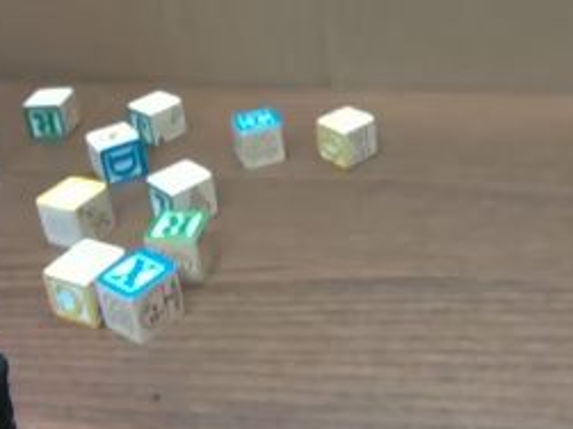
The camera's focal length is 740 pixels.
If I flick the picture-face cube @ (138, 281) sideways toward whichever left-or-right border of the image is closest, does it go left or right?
left
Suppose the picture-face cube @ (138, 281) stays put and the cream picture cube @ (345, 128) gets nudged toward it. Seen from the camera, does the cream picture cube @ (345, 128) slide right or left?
left
